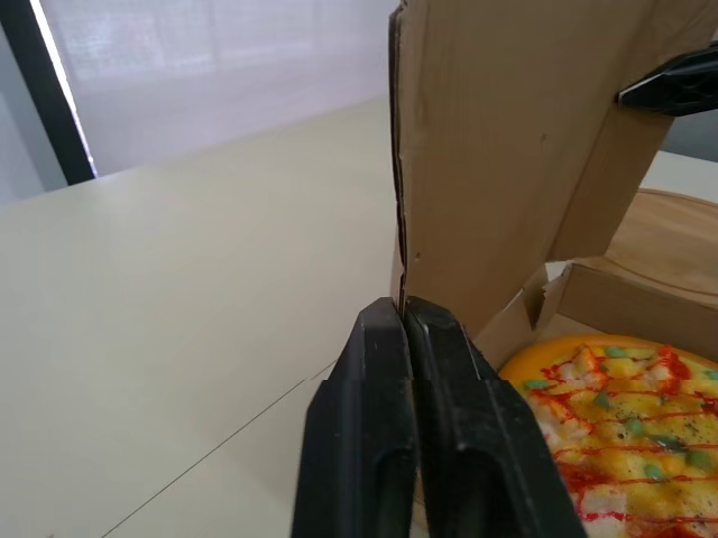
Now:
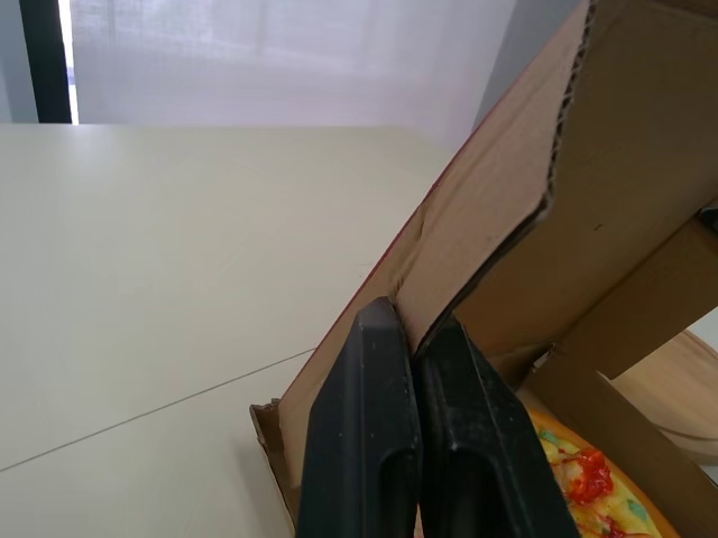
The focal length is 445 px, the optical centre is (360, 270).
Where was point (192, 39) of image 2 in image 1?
[177, 63]
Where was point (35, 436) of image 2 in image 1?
[212, 445]
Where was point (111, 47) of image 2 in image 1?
[108, 94]
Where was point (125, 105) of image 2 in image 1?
[135, 145]
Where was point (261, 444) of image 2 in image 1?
hidden
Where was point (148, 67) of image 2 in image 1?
[146, 103]
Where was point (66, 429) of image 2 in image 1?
[233, 434]
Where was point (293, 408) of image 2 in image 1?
hidden
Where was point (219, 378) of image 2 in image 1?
hidden
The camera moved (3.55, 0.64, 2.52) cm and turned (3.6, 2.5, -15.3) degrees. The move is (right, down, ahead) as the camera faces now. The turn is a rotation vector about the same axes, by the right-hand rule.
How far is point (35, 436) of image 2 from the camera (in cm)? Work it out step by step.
In image 1: (212, 445)
Lens distortion: small
With the camera's turn undone = (212, 445) rotated by (-3.6, -2.5, 15.3) degrees = (140, 431)
Parallax in x = 140 - 35 = 105 px
Pixels from centre = 140 - 360 = -220 px
Depth = (focal length * move right - pixels from centre * move ahead) / parallax = (445 * 3.55 - (-220) * 2.52) / 105 = (1579.75 - (-554.4)) / 105 = 2134.15 / 105 = 20.3 cm
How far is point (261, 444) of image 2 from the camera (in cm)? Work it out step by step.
In image 1: hidden, so can't triangulate
Depth ≈ 21.4 cm
